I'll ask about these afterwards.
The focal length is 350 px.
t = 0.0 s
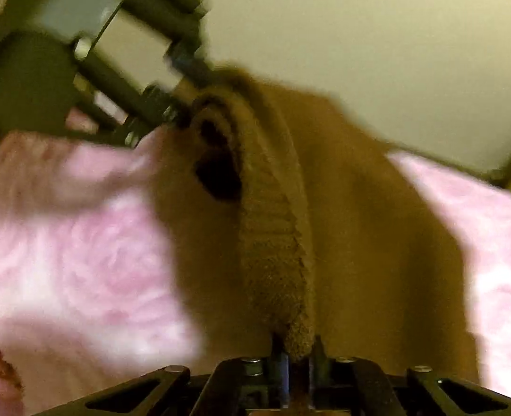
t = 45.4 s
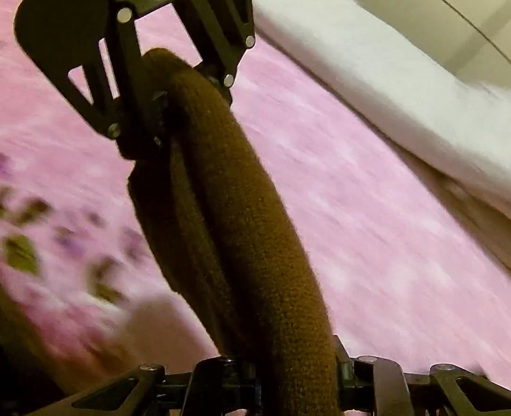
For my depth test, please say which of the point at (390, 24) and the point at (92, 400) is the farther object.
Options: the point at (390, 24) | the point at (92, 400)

the point at (390, 24)

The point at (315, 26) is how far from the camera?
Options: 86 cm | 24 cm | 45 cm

86 cm

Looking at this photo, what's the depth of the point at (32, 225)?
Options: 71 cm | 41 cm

41 cm

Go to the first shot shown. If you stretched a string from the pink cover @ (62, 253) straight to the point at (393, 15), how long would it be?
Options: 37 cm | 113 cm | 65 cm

113 cm

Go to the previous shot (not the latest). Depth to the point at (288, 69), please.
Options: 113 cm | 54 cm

113 cm

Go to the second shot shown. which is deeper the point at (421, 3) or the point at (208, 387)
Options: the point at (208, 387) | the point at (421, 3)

the point at (421, 3)

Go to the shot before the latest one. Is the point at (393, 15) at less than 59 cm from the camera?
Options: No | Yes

No

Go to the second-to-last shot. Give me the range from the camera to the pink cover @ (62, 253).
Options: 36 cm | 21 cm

21 cm

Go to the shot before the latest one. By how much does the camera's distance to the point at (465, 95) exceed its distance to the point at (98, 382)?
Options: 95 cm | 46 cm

95 cm

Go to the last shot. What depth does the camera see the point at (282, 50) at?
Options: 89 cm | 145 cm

89 cm

